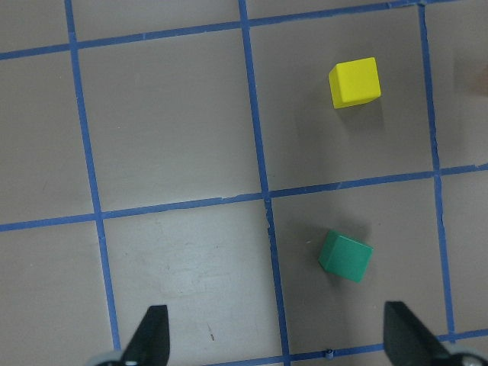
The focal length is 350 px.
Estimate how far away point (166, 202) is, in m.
0.50
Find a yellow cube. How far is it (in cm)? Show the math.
Position in the image: (353, 79)
Edge pixels: (330, 87), (378, 78)
Size in pixels = √((378 − 330)² + (87 − 78)²) = 49 px
Actual size ≈ 6.3 cm
Depth = focal length × actual size ÷ size in pixels = 350 × 6.3 ÷ 49 = 45.0 cm
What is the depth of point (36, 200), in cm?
50.1
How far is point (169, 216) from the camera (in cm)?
50.2
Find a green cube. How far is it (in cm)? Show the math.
Position in the image: (345, 255)
Edge pixels: (323, 248), (367, 264)
Size in pixels = √((367 − 323)² + (264 − 248)²) = 47 px
Actual size ≈ 6.1 cm
Depth = focal length × actual size ÷ size in pixels = 350 × 6.1 ÷ 47 = 45.4 cm
